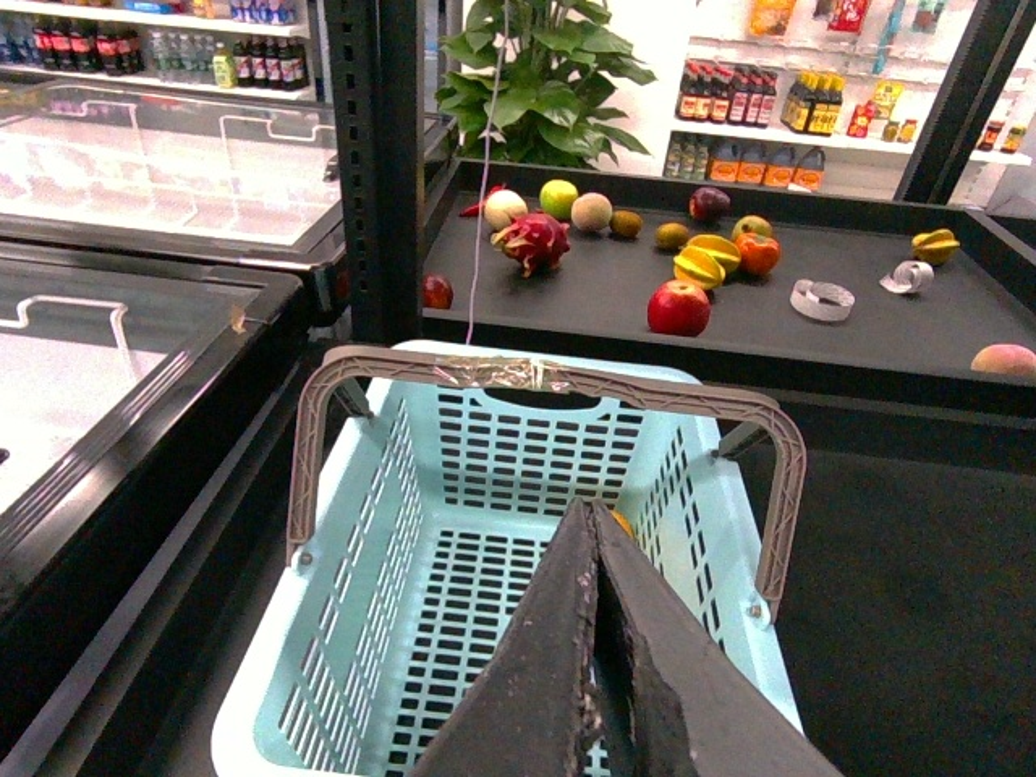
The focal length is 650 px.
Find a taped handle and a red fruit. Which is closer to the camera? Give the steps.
Taped handle: at (347, 363), depth ≈ 37.2 cm
Red fruit: at (677, 308), depth ≈ 100.8 cm
Depths: 37.2 < 100.8
Closer to the camera: taped handle
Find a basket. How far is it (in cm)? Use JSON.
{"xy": [423, 533], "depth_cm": 65.7}
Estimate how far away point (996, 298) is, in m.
1.243
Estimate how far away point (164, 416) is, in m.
0.538
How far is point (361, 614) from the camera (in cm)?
47.1
